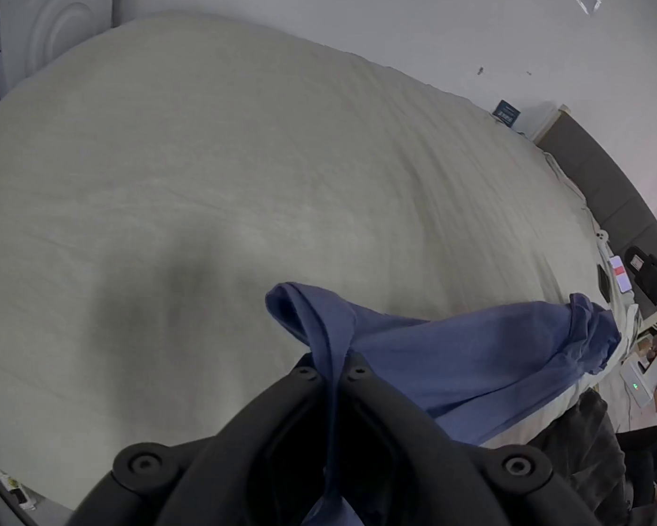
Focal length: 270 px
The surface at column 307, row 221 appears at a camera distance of 10.7 inches.
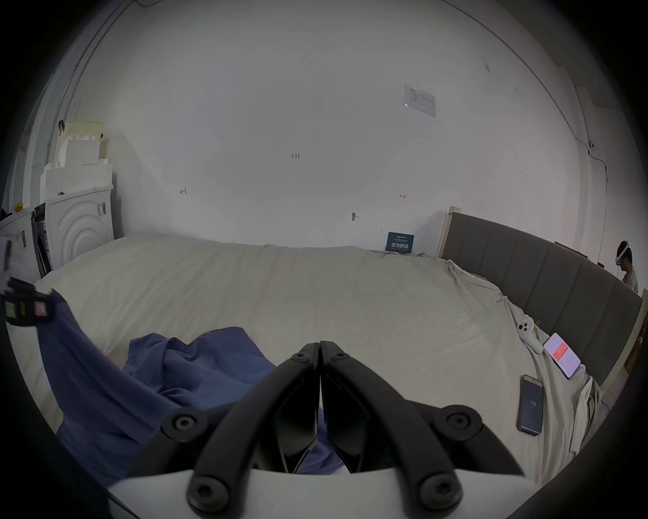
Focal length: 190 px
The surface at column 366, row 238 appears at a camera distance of 41.4 inches.
